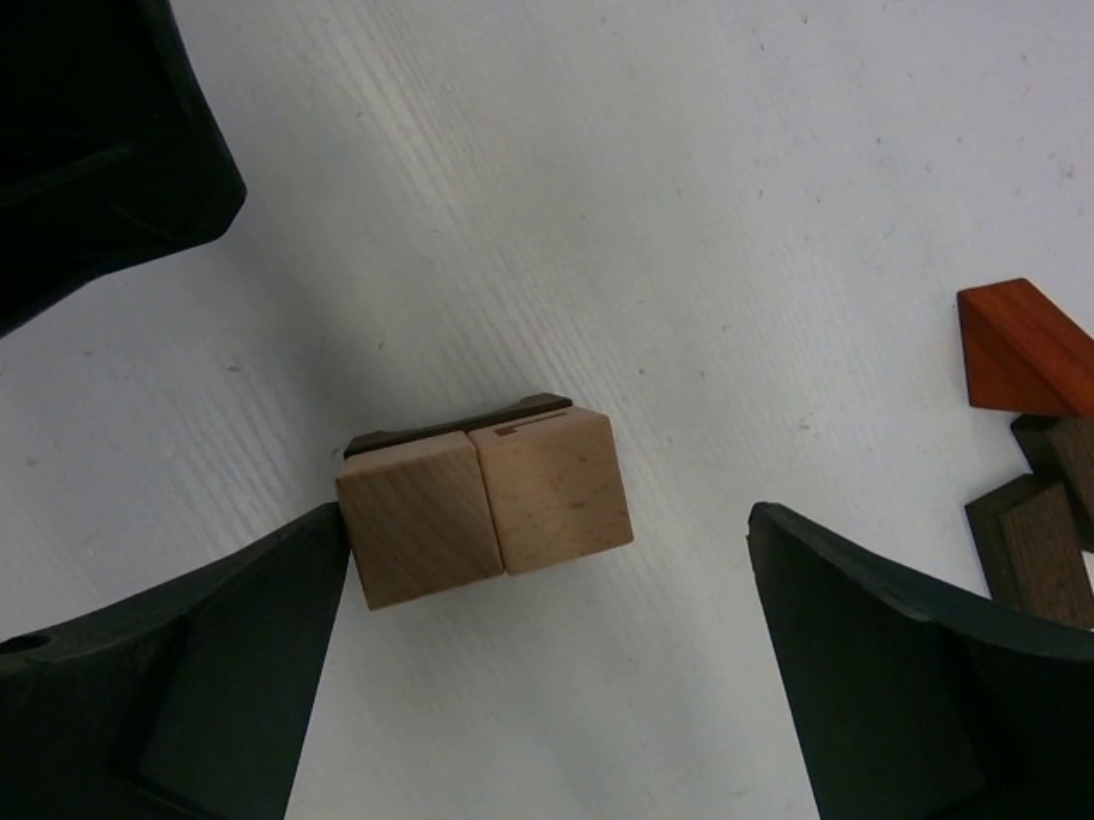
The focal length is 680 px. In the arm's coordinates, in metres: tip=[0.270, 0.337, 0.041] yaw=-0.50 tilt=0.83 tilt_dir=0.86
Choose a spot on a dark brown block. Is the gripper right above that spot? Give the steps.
Dark brown block: at (1023, 528)
Spot straight below the gripper: (554, 501)
Error right in the picture ≈ 0.174 m
Error up in the picture ≈ -0.026 m
Picture right, in the arm's axes = (cos(yaw), sin(yaw)) = (cos(-0.50), sin(-0.50)) = (0.878, -0.479)
Picture up, in the arm's axes = (-sin(yaw), cos(yaw)) = (0.479, 0.878)
Move = error right * picture right + error up * picture up = 0.174 * (0.878, -0.479) + (-0.026) * (0.479, 0.878) = (0.140, -0.106) m
Goal = tip + move = (0.270, 0.337) + (0.140, -0.106) = (0.410, 0.231) m
Distance to move = sqrt(0.140^2 + (-0.106)^2) = 0.176 m
Lined up (within 0.02 m)? 0.176 >= 0.02, so no
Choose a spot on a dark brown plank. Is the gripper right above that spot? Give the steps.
Dark brown plank: at (537, 402)
Spot straight below the gripper: (554, 501)
Error right in the picture ≈ 0.004 m
Error up in the picture ≈ 0.019 m
Picture right, in the arm's axes = (cos(yaw), sin(yaw)) = (cos(-0.50), sin(-0.50)) = (0.878, -0.479)
Picture up, in the arm's axes = (-sin(yaw), cos(yaw)) = (0.479, 0.878)
Move = error right * picture right + error up * picture up = 0.004 * (0.878, -0.479) + 0.019 * (0.479, 0.878) = (0.013, 0.015) m
Goal = tip + move = (0.270, 0.337) + (0.013, 0.015) = (0.283, 0.352) m
Distance to move = sqrt(0.013^2 + 0.015^2) = 0.01985 m
Lined up (within 0.02 m)? 0.01985 < 0.02, so yes
